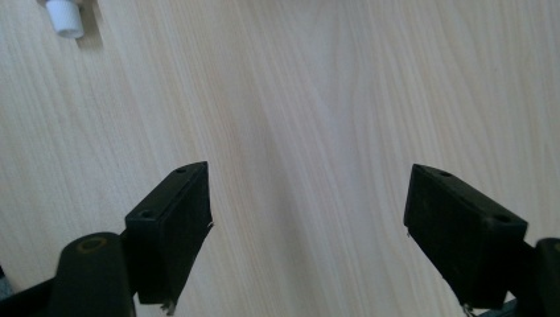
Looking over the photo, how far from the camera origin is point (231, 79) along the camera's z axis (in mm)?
198

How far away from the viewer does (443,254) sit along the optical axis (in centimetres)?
8.0

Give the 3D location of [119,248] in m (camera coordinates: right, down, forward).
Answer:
(-0.035, 0.020, 0.062)

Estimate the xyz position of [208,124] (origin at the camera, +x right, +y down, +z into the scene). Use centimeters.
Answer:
(-4.9, -2.3, 19.7)

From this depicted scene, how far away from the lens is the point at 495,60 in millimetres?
241

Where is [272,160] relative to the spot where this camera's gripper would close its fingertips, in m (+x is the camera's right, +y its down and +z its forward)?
(-0.014, -0.005, 0.097)

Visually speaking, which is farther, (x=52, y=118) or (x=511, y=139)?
(x=511, y=139)

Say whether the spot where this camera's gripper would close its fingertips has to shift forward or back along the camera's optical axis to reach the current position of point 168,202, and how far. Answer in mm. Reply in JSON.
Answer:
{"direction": "back", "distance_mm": 41}

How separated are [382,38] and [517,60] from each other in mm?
129

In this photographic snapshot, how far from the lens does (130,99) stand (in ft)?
0.609

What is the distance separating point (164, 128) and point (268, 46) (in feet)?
0.299

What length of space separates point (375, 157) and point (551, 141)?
175 millimetres

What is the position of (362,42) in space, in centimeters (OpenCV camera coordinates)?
(6.2, -8.7, 21.5)

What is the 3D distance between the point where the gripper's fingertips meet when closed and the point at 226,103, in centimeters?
10.7

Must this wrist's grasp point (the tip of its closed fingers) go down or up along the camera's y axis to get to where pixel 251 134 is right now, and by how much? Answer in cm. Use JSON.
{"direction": "up", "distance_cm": 2.4}

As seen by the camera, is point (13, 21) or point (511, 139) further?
point (511, 139)

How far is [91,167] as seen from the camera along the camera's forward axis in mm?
184

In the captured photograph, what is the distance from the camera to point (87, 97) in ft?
0.592

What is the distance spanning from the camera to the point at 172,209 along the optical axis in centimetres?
7.1

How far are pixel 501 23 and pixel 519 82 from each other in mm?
54

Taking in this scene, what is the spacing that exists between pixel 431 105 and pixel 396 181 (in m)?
0.068

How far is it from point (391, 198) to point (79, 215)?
22.6 centimetres

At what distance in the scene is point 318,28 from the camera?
0.207 metres

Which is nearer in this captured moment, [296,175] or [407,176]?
[296,175]

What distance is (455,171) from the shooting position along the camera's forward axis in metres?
0.244
